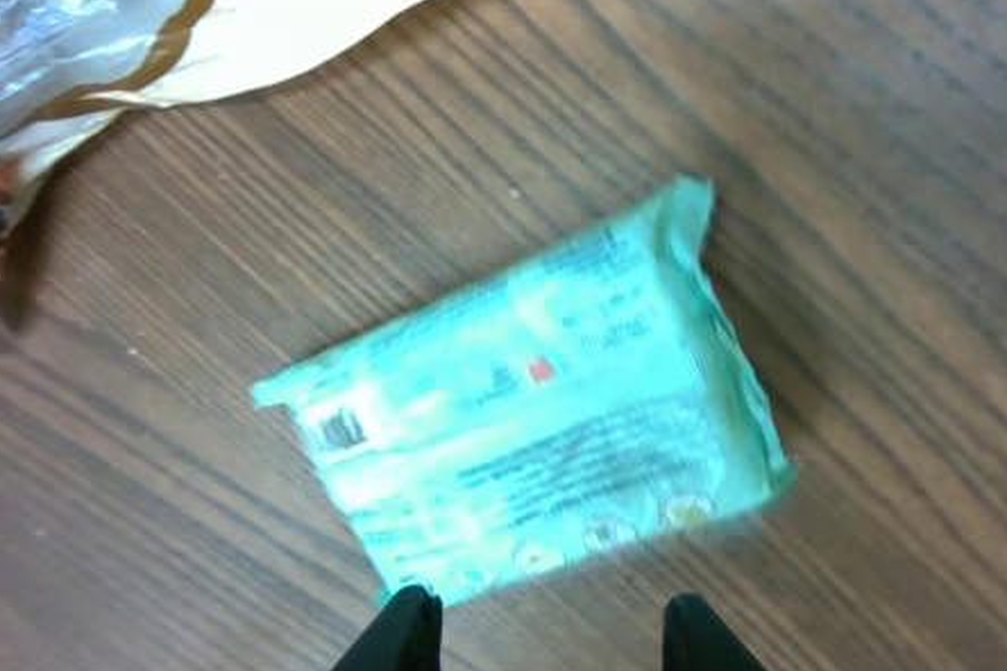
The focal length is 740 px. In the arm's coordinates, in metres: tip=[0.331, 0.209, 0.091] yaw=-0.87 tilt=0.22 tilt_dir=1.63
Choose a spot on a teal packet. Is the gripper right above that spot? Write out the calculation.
Teal packet: at (538, 427)
Going straight down, the gripper lands at: (627, 444)
Error right in the image ~ -0.019 m
Error up in the image ~ 0.003 m
Image right, in the arm's axes = (cos(yaw), sin(yaw)) = (cos(-0.87), sin(-0.87)) = (0.645, -0.764)
Image up, in the arm's axes = (-sin(yaw), cos(yaw)) = (0.764, 0.645)
Move = error right * image right + error up * image up = -0.019 * (0.645, -0.764) + 0.003 * (0.764, 0.645) = (-0.010, 0.016) m
Goal = tip + move = (0.331, 0.209) + (-0.010, 0.016) = (0.321, 0.225) m
Distance to move = sqrt((-0.010)**2 + 0.016**2) = 0.019 m
Lined up (within 0.02 m)? 0.019 < 0.02, so yes
